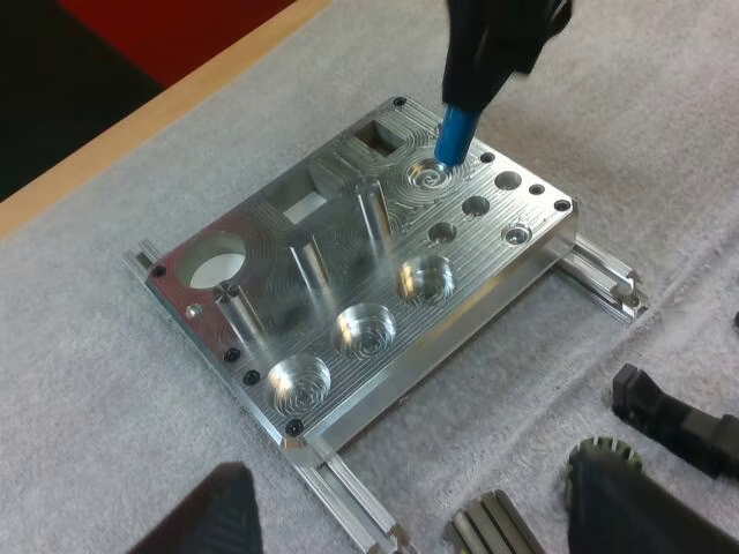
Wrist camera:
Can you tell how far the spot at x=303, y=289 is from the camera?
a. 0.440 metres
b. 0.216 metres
a. 0.440 metres
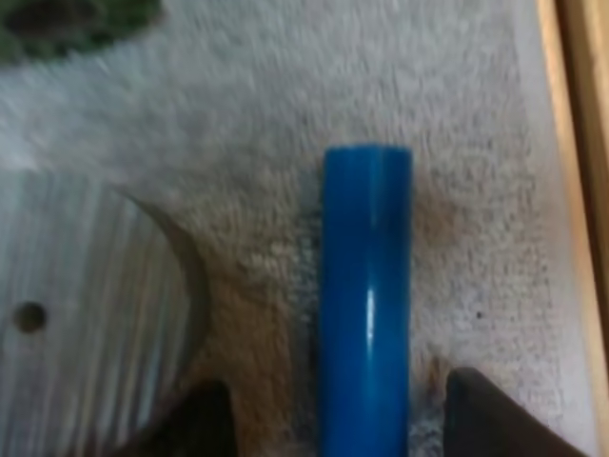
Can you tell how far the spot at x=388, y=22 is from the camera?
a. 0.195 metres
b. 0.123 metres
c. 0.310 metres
b. 0.123 metres
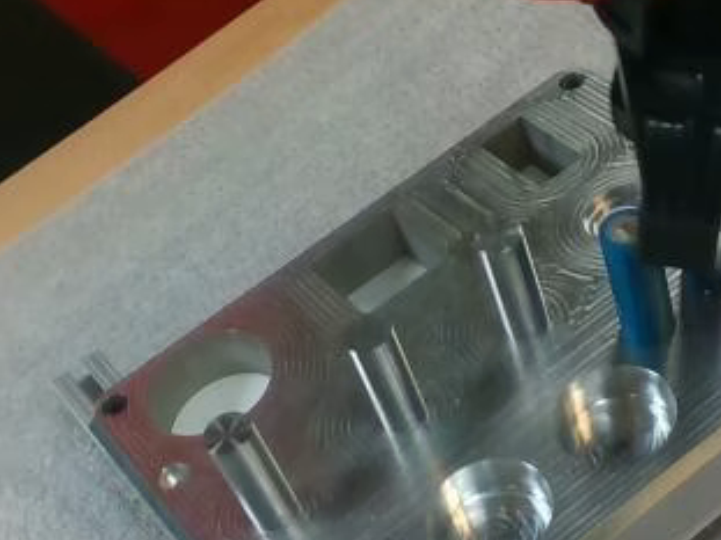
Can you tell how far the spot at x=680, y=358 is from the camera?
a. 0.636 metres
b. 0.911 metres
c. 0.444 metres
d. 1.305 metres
c. 0.444 metres
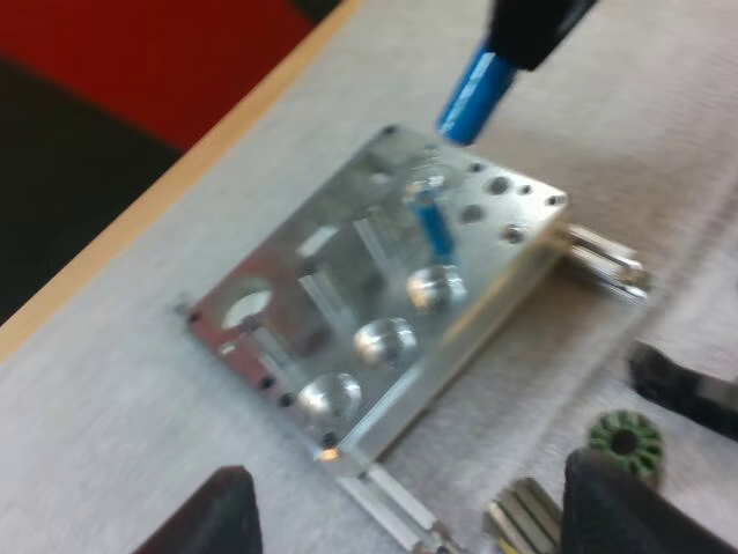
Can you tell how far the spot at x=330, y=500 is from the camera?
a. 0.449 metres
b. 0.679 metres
a. 0.449 metres
